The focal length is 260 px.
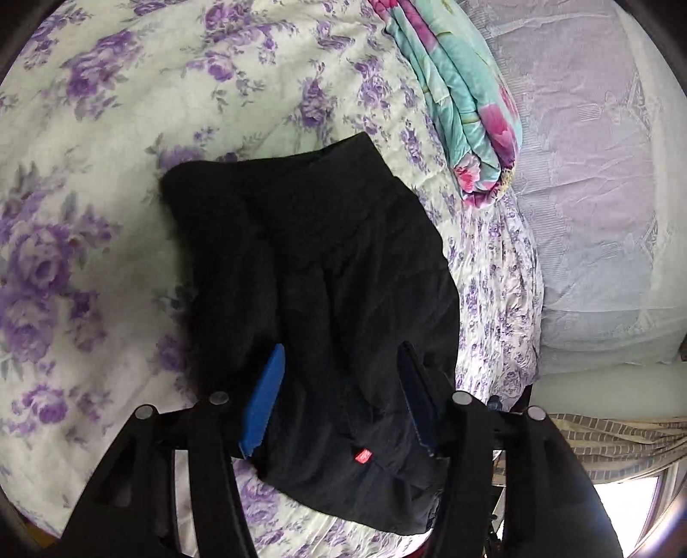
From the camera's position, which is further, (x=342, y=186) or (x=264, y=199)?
(x=342, y=186)

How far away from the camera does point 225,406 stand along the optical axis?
0.071 metres

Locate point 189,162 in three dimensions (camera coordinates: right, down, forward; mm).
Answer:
(-65, -52, 92)

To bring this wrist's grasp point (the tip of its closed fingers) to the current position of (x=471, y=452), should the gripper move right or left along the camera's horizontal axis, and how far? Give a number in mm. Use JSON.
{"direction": "right", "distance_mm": 35}

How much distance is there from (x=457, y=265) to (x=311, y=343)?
325mm

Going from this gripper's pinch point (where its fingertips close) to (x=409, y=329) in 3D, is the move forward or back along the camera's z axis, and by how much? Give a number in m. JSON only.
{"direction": "forward", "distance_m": 0.043}

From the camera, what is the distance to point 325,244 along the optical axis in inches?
5.29

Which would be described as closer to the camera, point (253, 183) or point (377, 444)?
point (253, 183)

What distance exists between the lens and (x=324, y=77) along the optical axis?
153mm

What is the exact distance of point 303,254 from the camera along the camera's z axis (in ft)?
0.421

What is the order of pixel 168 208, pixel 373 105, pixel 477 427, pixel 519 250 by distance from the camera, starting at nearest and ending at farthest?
pixel 477 427 < pixel 168 208 < pixel 373 105 < pixel 519 250

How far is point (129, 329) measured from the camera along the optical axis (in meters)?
0.078

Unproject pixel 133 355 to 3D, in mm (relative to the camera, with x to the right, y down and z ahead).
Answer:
(-82, 29, 78)

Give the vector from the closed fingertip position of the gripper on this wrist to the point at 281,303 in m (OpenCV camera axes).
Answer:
(-0.028, -0.025, -0.006)

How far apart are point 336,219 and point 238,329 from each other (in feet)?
0.245

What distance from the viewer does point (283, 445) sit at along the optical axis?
0.391 feet

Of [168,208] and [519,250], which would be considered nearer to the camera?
[168,208]

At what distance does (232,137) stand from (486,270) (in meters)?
0.654

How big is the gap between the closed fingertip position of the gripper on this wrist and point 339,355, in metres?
0.014

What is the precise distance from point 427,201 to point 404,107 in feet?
0.383

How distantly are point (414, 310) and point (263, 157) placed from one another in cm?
13.5

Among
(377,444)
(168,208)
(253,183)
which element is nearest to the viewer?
(168,208)

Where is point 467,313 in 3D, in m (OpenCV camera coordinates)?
(0.234, 0.058, 0.443)

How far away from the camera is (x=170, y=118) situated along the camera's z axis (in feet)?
0.269

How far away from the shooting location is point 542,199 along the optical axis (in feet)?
1.999

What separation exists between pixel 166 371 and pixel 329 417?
3.70 inches

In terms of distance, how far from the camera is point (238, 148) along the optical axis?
0.370ft
